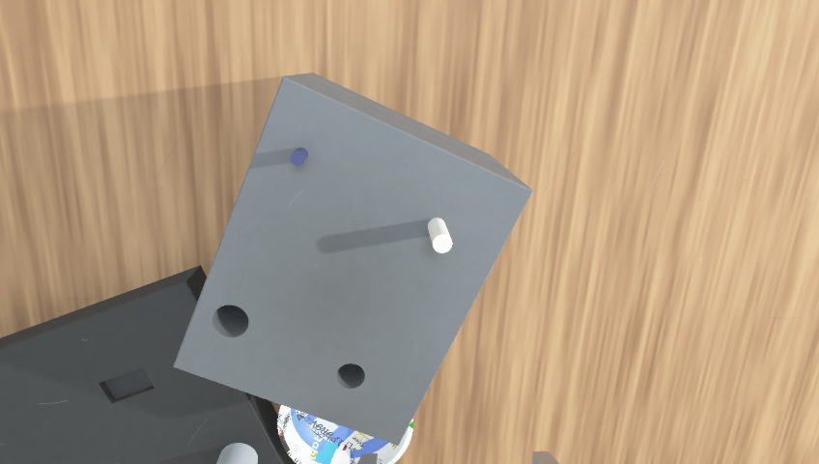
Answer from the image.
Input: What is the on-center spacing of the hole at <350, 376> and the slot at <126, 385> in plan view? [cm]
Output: 10.3 cm.
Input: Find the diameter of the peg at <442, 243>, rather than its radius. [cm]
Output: 0.5 cm.
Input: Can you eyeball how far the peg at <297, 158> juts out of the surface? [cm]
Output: 0.7 cm.
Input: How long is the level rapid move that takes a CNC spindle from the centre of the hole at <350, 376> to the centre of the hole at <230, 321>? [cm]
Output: 4.2 cm.
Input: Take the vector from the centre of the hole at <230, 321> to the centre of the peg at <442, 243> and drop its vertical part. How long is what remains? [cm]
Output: 7.0 cm.
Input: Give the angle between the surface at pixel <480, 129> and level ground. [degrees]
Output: 0°.
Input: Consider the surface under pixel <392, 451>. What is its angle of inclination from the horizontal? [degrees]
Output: 79°.
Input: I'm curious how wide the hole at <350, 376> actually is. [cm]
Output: 0.9 cm.
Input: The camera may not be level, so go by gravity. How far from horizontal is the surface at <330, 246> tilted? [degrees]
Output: 0°.
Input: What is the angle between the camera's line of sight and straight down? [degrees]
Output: 17°.
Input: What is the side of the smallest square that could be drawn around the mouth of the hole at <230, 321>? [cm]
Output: 1.1 cm.
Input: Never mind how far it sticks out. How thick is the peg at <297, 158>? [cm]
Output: 0.4 cm.
